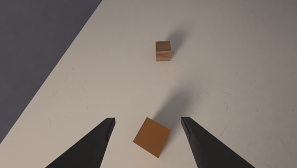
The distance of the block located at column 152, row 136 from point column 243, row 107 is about 178 millimetres.
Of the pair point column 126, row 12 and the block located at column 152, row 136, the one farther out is point column 126, row 12.
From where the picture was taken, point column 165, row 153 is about 211 millimetres away.
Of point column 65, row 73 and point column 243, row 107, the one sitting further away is point column 65, row 73.
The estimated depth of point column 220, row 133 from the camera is 218 millimetres.
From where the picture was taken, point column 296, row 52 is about 283 millimetres away.
